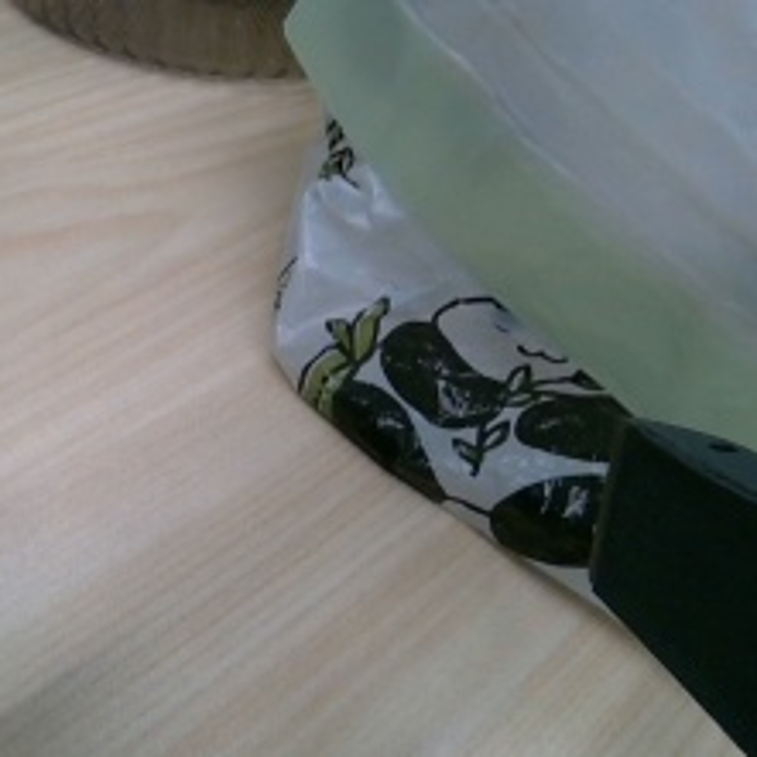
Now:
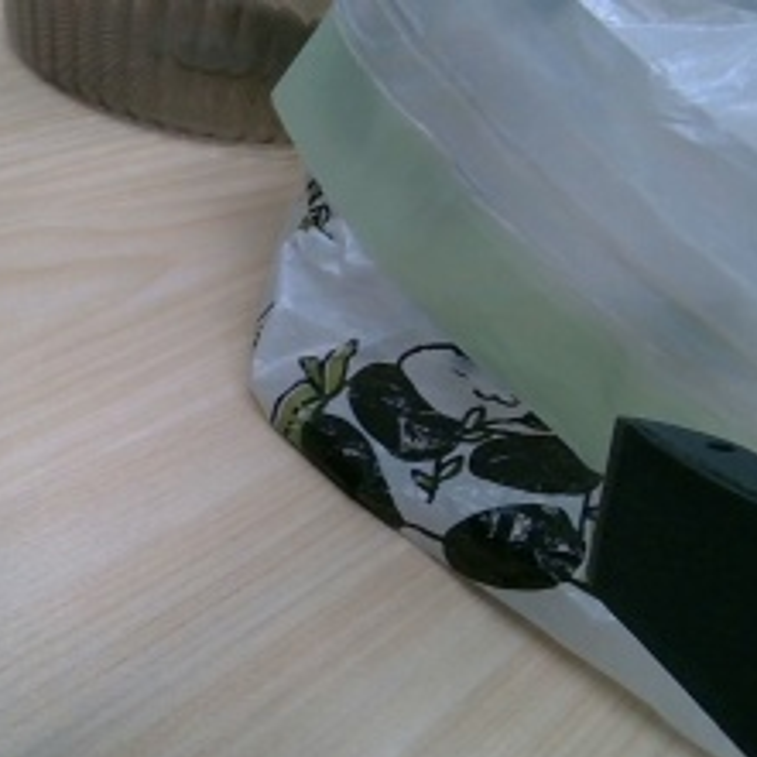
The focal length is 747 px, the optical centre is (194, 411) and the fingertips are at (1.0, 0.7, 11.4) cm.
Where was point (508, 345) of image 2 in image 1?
[560, 304]
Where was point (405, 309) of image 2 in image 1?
[440, 262]
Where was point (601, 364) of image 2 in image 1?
[669, 324]
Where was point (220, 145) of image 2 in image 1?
[228, 83]
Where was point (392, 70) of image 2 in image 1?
out of view
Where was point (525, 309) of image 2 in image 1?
[581, 263]
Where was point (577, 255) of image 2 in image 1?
[644, 201]
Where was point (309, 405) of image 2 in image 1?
[339, 373]
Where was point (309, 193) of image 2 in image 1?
[330, 136]
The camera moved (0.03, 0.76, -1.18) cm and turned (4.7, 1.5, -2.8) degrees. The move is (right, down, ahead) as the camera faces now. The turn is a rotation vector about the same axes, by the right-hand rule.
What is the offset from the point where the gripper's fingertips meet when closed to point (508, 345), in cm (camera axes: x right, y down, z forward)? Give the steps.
Same point in image 1: (560, 304)
Lens distortion: small
With the camera's turn undone = (560, 304) rotated by (-4.7, -1.5, 2.8) degrees = (537, 384)
Disparity in y = 384 − 345 = 39 px
Pixels from centre = 384 − 411 = -27 px
Depth = (focal length × move down − pixels from centre × move ahead) / disparity = (747 × 0.76 − (-27) × (-1.18)) / 39 = (567.72 − 31.86) / 39 = 535.86 / 39 = 13.7 cm
Right of the camera = (x − centre x) × depth / focal length = (508 − 194) × 13.7 / 747 = 5.8 cm
Down from the camera = (y − centre y) × depth / focal length = (345 − 411) × 13.7 / 747 = -1.2 cm
From the fingertips = (right, down, depth) − fingertips = (5.8, -1.2, 13.7) − (1.0, 0.7, 11.4) = (4.8, -1.9, 2.3) cm
Would the fingertips close on that exact spot? no
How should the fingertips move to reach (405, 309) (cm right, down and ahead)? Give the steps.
Same point in image 1: (440, 262)
Lens distortion: small
With the camera's turn undone = (440, 262) rotated by (-4.7, -1.5, 2.8) degrees = (421, 337)
Disparity in y = 337 − 309 = 28 px
Pixels from centre = 337 − 411 = -74 px
Depth = (focal length × move down − pixels from centre × move ahead) / disparity = (747 × 0.76 − (-74) × (-1.18)) / 28 = (567.72 − 87.32) / 28 = 480.4 / 28 = 17.2 cm
Right of the camera = (x − centre x) × depth / focal length = (405 − 194) × 17.2 / 747 = 4.9 cm
Down from the camera = (y − centre y) × depth / focal length = (309 − 411) × 17.2 / 747 = -2.3 cm
From the fingertips = (right, down, depth) − fingertips = (4.9, -2.3, 17.2) − (1.0, 0.7, 11.4) = (3.9, -3.0, 5.8) cm
Would the fingertips close on that exact spot? no
